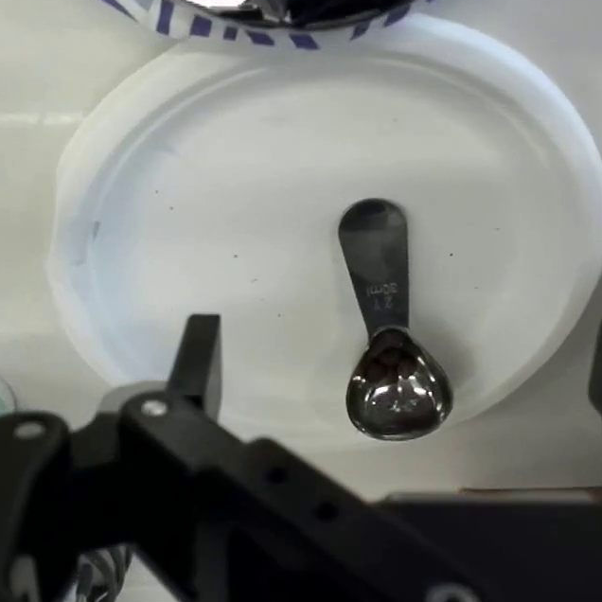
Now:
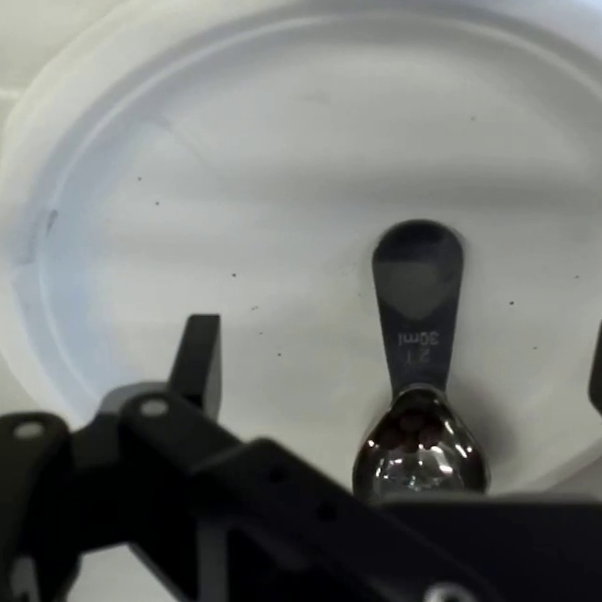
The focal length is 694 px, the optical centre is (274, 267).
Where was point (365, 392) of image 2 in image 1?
[348, 336]
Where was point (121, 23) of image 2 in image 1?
[133, 84]
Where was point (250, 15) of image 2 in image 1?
[223, 69]
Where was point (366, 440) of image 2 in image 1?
[354, 376]
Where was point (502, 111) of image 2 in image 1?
[415, 113]
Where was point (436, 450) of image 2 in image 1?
[412, 377]
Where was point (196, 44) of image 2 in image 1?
[187, 93]
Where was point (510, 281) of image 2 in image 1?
[445, 238]
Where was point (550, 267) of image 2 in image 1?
[473, 224]
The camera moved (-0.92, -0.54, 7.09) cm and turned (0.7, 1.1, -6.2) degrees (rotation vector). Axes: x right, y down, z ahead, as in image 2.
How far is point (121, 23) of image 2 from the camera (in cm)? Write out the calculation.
Same point in image 1: (133, 84)
Lens distortion: small
Without the rotation = (133, 84) rotated by (-0.7, -1.1, 6.2) degrees = (140, 77)
Shift in y = 77 - 23 = 54 px
Pixels from centre = 77 - 267 = -190 px
Depth = (focal length × move down - pixels from centre × move ahead) / shift = (694 × (-0.54) - (-190) × 7.09) / 54 = (-374.76 - (-1347.1)) / 54 = 972.34 / 54 = 18.0 cm
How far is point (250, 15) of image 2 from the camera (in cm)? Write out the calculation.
Same point in image 1: (223, 69)
Lens distortion: small
Without the rotation = (223, 69) rotated by (-0.7, -1.1, 6.2) degrees = (231, 73)
Shift in y = 73 - 15 = 58 px
Pixels from centre = 73 - 267 = -194 px
Depth = (focal length × move down - pixels from centre × move ahead) / shift = (694 × (-0.54) - (-194) × 7.09) / 58 = (-374.76 - (-1375.46)) / 58 = 1000.7 / 58 = 17.3 cm
